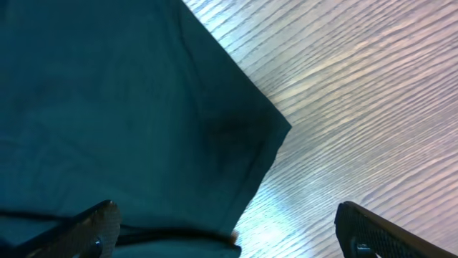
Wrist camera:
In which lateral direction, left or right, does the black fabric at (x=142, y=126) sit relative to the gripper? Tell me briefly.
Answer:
To grasp the black fabric at (x=142, y=126), the jaws have to slide left.
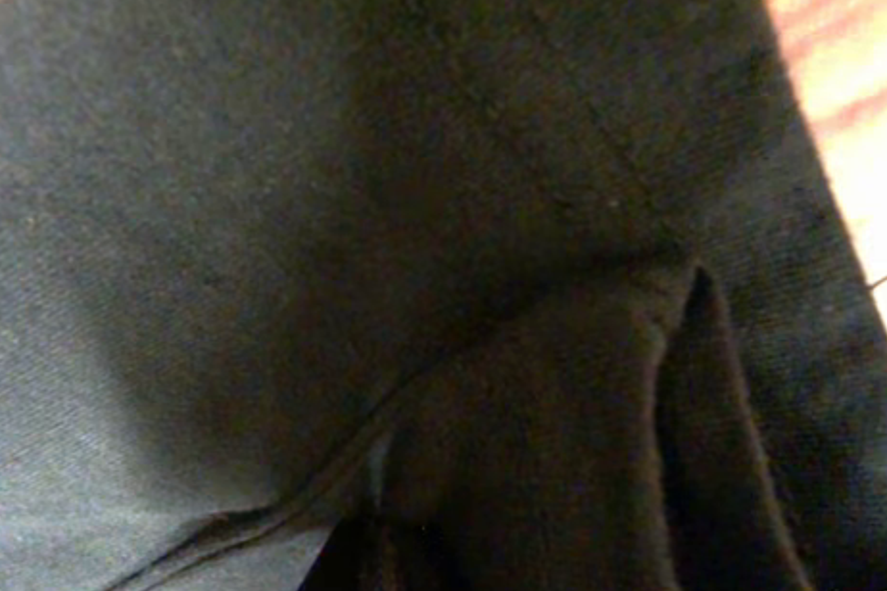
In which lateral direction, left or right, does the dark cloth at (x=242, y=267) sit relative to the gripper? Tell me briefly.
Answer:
To grasp the dark cloth at (x=242, y=267), the jaws have to slide left.
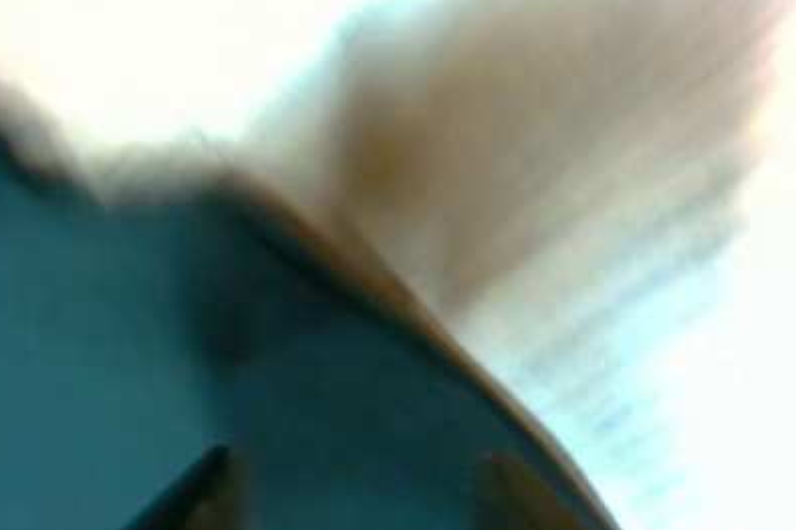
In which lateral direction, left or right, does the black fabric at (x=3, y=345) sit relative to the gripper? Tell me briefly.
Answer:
To grasp the black fabric at (x=3, y=345), the jaws have to slide left.
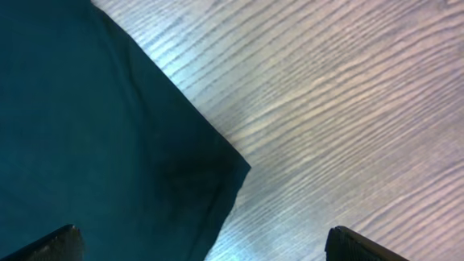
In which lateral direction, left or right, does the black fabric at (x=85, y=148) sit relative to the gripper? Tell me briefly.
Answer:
To grasp the black fabric at (x=85, y=148), the jaws have to slide left.
